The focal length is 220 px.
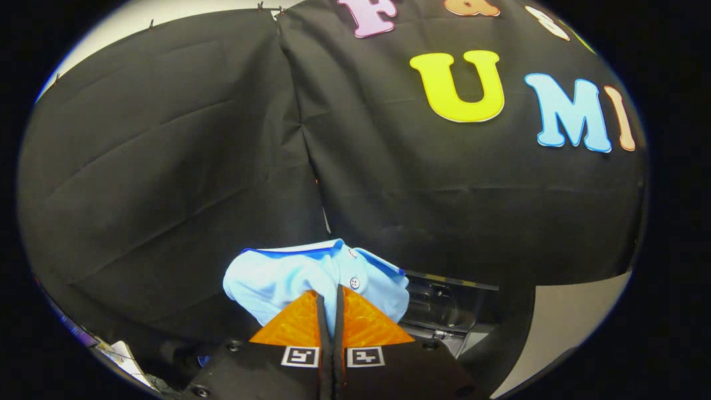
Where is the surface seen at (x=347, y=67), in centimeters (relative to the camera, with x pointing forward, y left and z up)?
(69.1, 1.6, 58.7)

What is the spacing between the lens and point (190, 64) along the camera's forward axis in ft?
1.510

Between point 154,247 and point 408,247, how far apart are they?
1034 millimetres

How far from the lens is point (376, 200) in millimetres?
904

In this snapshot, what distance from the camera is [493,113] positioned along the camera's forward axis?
1.933 feet

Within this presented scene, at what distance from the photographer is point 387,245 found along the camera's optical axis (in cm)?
97.4

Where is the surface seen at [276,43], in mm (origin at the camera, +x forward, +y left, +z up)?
(681, 329, 818)

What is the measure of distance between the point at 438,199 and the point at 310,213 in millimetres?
531

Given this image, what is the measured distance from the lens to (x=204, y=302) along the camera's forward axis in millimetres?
632

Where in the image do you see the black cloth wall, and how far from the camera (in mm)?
[170, 174], 518 mm

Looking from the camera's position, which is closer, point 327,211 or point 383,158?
point 383,158

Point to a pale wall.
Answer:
(568, 316)

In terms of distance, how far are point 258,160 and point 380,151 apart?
46.4cm

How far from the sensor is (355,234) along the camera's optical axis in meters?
0.997

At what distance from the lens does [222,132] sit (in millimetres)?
630

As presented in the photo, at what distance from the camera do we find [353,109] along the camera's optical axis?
2.511 ft

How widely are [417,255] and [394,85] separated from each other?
2.674 feet

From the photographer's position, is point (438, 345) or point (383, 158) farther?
point (383, 158)

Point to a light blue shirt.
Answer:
(303, 277)

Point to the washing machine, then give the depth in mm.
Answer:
[446, 307], 366 mm
